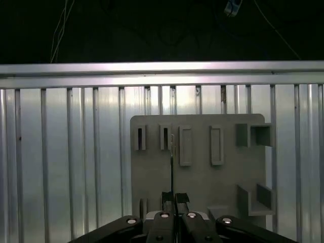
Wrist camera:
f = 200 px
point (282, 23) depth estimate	116 cm
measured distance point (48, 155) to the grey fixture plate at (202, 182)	24 cm
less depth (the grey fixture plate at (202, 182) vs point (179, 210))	Point (179, 210)
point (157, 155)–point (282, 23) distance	128 cm
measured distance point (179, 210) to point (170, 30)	116 cm
